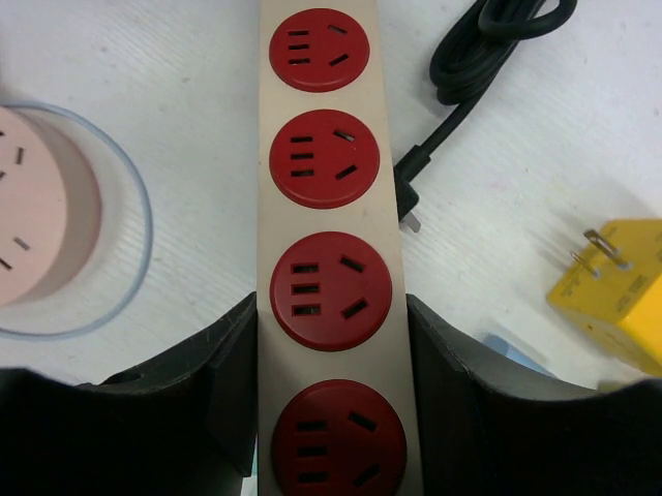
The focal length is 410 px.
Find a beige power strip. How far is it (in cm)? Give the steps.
Location: (326, 196)
Opposite edges: (258, 248), (399, 247)
Span in the image = sqrt((399 - 258)^2 + (248 - 247)^2) = 141 px
Real span: about 4.4 cm
Depth = focal length * real span / span in the image = 410 * 4.4 / 141 = 12.8 cm
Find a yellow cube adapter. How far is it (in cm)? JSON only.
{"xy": [621, 289], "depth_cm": 18.4}
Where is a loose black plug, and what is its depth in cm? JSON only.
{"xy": [409, 202], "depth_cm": 18.9}
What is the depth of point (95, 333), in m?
0.219
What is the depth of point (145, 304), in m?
0.219
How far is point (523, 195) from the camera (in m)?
0.225
